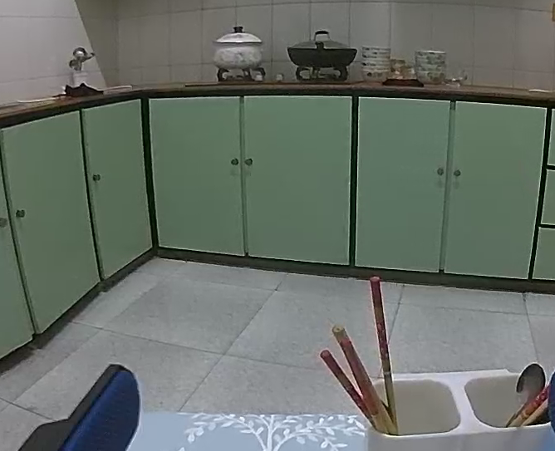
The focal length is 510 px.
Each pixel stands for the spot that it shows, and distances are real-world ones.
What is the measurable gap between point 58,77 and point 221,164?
3.298 ft

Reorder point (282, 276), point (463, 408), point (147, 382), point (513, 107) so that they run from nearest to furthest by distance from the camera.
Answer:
1. point (463, 408)
2. point (147, 382)
3. point (513, 107)
4. point (282, 276)

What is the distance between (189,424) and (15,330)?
1250 millimetres

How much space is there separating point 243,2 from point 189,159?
902 millimetres

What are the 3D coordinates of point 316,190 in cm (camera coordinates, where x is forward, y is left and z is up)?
(204.2, -15.5, 14.0)

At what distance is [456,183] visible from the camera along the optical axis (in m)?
1.841

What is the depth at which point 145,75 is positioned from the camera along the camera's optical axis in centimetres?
273.3

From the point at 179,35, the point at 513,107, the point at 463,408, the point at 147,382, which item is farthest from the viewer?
the point at 179,35

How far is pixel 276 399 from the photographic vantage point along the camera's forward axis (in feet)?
4.494

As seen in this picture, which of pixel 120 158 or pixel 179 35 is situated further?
pixel 179 35

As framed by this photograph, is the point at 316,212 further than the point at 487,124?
Yes

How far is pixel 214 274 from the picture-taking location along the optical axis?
2215 mm

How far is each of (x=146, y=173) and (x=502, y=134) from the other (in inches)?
60.10

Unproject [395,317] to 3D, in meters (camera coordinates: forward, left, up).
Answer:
(1.778, -0.419, -0.334)

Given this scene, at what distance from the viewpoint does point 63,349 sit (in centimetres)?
161.6

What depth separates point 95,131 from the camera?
1874 millimetres

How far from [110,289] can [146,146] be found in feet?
2.140

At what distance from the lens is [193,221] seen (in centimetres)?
228.4

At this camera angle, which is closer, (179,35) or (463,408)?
(463,408)

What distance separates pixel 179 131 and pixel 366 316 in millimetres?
1114

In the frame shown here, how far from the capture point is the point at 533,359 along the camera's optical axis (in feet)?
4.710

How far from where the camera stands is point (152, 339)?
168.5 centimetres

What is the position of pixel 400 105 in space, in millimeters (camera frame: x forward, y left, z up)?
(1824, -451, 447)
